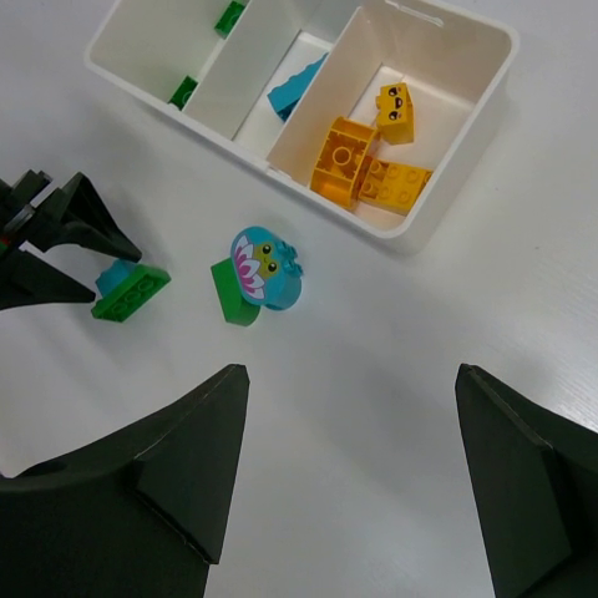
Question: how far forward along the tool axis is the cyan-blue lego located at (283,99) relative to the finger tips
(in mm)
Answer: Approximately 290 millimeters.

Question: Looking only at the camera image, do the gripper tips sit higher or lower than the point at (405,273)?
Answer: The gripper tips are lower in the camera image.

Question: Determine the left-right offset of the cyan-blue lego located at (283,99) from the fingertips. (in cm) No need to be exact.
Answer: Looks like 5 centimeters left.

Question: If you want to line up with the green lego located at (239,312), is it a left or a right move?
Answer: Going by the photo, left.

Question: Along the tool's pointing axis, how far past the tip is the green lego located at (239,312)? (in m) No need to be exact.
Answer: About 0.16 meters along the axis.

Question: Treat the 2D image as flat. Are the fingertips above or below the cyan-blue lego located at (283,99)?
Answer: In the 2D image, the fingertips are below the cyan-blue lego located at (283,99).

